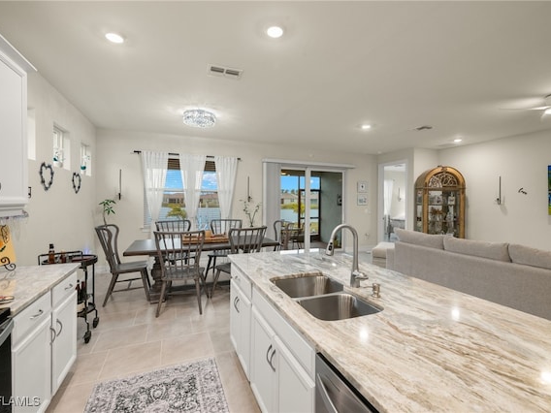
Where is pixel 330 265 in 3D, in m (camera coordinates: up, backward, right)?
(-0.47, -2.08, 0.44)

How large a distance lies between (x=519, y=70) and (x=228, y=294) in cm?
426

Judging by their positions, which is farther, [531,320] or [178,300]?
[178,300]

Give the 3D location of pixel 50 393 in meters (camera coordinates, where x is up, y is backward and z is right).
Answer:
(-1.17, -1.68, -1.41)

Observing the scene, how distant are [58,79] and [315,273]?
3467mm

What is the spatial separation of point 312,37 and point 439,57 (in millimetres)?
1217

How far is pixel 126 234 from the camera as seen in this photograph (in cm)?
503

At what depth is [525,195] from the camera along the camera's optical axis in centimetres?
482

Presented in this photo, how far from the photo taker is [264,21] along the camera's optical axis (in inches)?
75.5

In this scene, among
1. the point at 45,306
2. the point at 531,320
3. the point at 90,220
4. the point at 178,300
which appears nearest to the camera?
the point at 531,320

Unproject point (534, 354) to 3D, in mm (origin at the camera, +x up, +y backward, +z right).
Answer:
(-495, -845, 869)

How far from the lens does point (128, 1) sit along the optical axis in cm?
174

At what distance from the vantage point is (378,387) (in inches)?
27.7

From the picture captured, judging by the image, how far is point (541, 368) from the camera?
30.3 inches

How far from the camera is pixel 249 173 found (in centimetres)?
583

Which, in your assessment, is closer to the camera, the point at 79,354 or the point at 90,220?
the point at 79,354

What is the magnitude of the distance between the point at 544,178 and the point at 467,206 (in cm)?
145

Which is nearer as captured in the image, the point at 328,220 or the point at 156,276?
the point at 156,276

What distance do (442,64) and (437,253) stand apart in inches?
78.0

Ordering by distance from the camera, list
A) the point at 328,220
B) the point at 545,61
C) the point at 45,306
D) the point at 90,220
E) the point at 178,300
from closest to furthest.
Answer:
the point at 45,306, the point at 545,61, the point at 178,300, the point at 90,220, the point at 328,220

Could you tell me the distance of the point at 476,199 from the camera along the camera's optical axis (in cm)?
563

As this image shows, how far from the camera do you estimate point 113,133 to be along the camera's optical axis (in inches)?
194

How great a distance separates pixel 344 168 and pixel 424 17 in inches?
197
